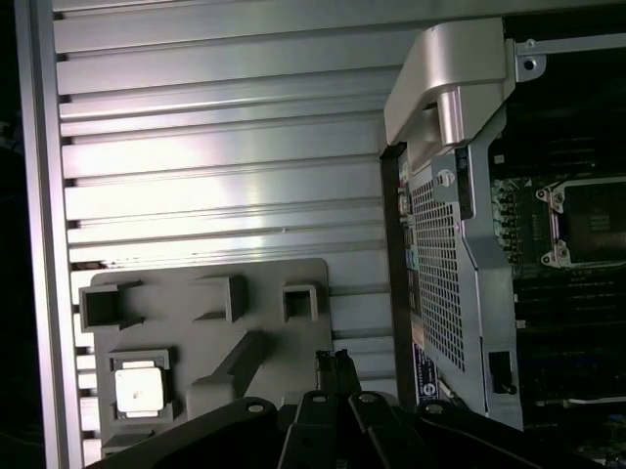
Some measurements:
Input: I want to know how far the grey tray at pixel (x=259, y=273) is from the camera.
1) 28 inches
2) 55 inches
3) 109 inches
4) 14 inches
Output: 4)
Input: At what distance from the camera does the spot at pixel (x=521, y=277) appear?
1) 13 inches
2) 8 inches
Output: 1)
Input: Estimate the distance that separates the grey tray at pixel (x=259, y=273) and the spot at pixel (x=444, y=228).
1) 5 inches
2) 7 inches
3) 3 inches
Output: 2)
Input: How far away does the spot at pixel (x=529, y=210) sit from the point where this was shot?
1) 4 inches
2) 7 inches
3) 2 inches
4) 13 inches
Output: 4)
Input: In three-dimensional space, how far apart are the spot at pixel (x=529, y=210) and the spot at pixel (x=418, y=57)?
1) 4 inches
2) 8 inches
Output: 2)
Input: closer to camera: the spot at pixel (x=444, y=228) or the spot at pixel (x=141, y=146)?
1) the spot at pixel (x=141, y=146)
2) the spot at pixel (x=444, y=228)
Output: 2)
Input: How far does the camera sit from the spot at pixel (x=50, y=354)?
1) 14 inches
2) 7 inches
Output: 1)
